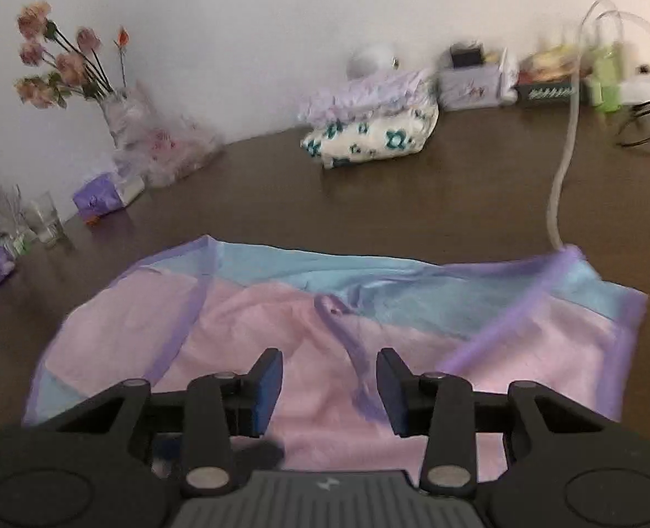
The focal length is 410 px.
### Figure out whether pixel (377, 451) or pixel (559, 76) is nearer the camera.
Pixel (377, 451)

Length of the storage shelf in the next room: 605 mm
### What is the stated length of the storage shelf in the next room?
The stated length of the storage shelf is 605 mm.

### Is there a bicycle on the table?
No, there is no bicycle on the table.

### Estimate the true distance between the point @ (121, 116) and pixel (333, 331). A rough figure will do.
0.95 m

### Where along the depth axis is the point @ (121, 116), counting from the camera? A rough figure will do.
0.92 m

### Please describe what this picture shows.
The picture shows a black two-fingered gripper above a pink and light blue cloth with purple edging on a dark brown table, with flowers, folded fabrics and various small items along the far side near a pale wall.

